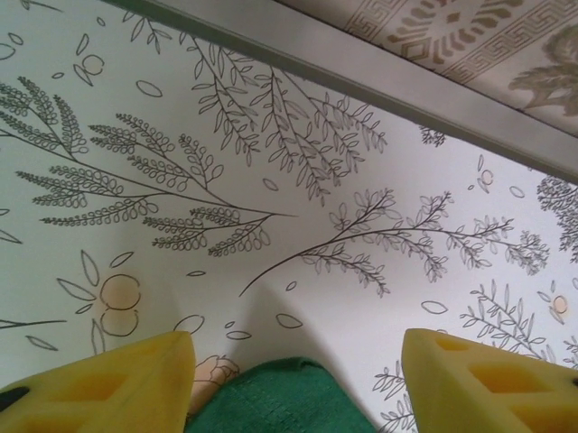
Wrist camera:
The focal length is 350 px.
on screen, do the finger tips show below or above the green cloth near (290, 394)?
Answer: above
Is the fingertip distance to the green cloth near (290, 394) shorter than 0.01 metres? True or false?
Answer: false
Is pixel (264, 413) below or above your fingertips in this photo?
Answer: below
